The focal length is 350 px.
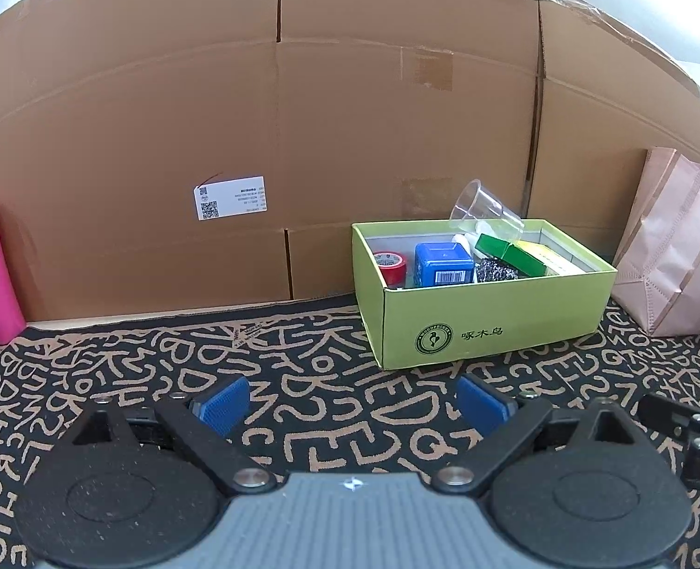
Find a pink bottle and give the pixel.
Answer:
[0, 276]

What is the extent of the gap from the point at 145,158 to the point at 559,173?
21.18 inches

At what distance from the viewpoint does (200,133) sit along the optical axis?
0.317m

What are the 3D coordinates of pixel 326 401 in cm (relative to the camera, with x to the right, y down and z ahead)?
(-2.1, 9.9, 27.8)

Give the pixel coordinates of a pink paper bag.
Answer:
(678, 243)

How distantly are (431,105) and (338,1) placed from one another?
0.162m

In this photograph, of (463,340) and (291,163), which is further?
(291,163)

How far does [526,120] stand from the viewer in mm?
368

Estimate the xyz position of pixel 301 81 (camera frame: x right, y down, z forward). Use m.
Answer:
(-0.052, -0.213, 0.311)

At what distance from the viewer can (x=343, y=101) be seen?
1.084 ft

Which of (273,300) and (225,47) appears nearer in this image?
(225,47)

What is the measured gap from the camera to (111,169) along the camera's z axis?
310 mm

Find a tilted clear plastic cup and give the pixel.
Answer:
[485, 208]

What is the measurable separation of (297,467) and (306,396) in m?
0.073

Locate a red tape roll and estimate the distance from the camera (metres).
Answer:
(391, 265), 0.380 metres

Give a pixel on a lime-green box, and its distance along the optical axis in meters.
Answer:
(497,322), 0.301 meters

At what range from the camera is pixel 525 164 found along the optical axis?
15.64 inches

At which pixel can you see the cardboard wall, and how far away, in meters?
(274,141), 0.338 meters

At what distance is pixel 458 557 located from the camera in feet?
0.124

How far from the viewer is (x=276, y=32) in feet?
0.916

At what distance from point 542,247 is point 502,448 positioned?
1.347 feet

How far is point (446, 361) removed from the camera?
31.4 centimetres

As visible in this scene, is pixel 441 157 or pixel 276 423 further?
pixel 441 157
